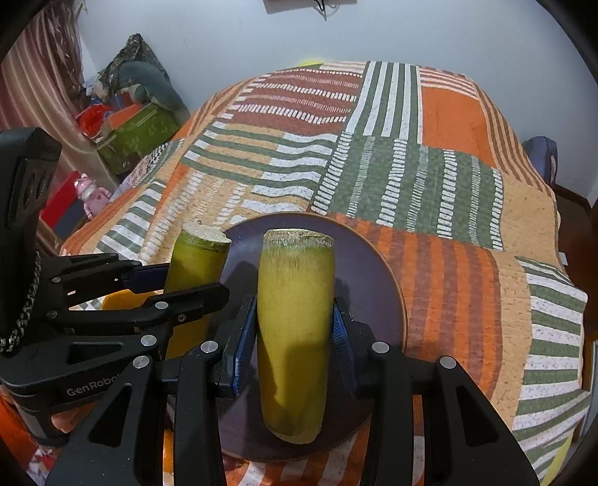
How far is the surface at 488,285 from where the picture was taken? It's about 13.2 centimetres away.
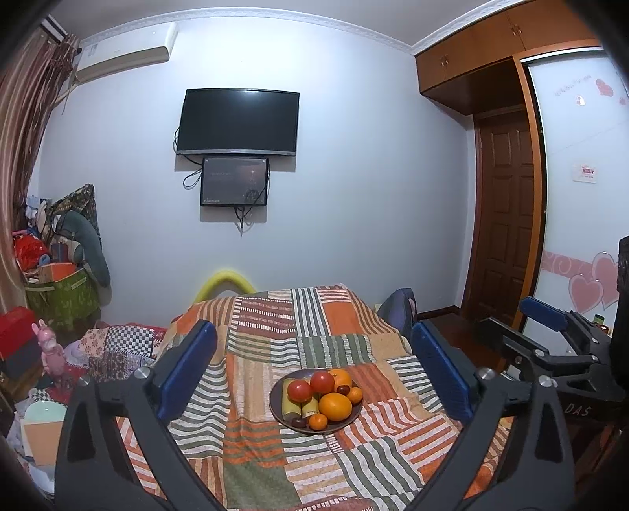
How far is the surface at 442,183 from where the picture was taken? It's about 183.3 centimetres away.
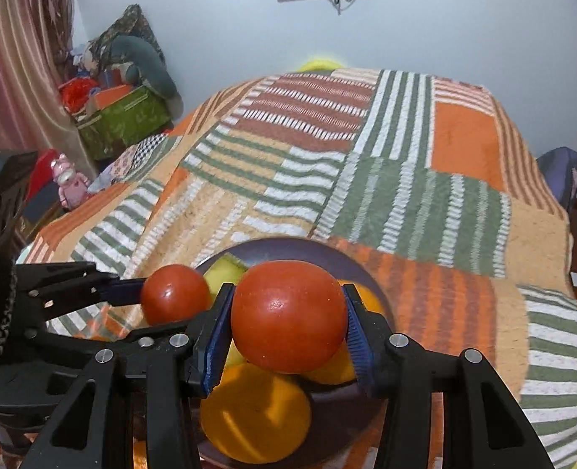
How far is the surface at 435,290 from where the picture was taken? It's about 18.8 centimetres away.
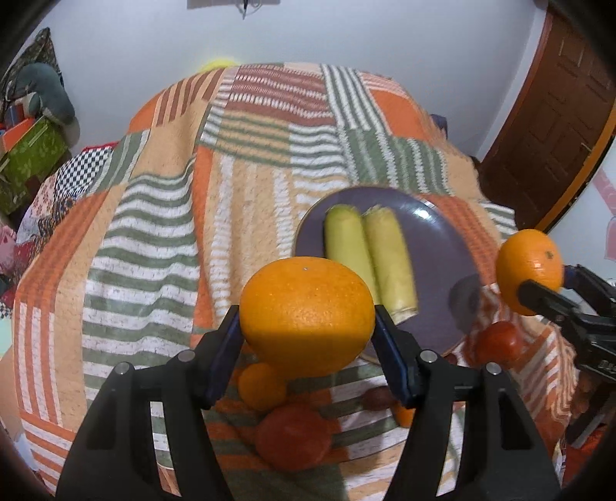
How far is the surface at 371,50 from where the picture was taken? It's about 87.8 centimetres away.
